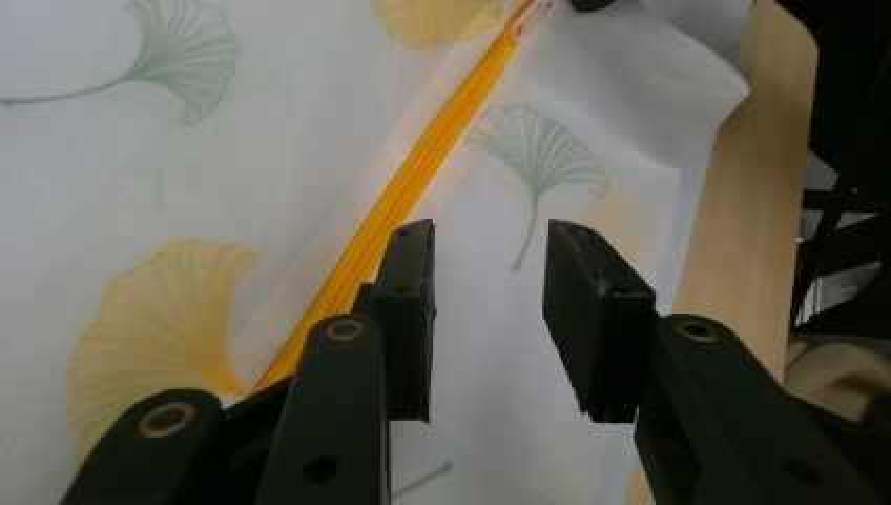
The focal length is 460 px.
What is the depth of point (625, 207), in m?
0.181
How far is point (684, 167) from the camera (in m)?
0.201
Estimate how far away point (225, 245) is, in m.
0.126
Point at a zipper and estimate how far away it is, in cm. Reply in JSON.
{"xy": [360, 259], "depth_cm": 13.6}
